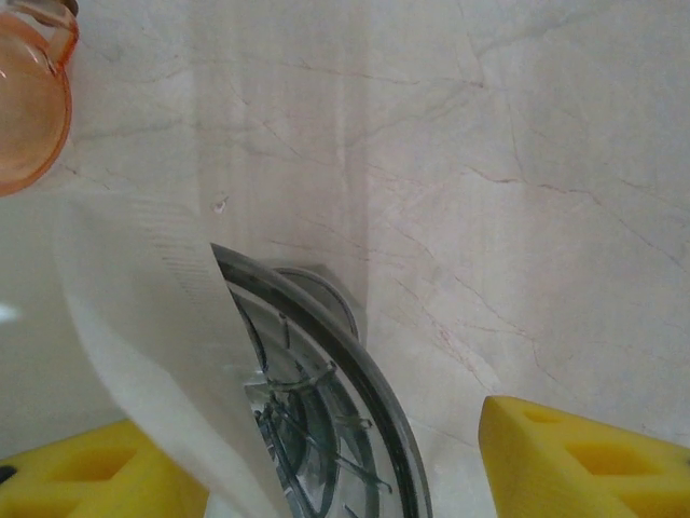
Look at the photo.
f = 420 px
distance from camera to the orange cup seen at (27,98), in inches? Roughly is fine.
=> 9
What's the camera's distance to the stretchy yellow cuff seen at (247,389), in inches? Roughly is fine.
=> Not visible
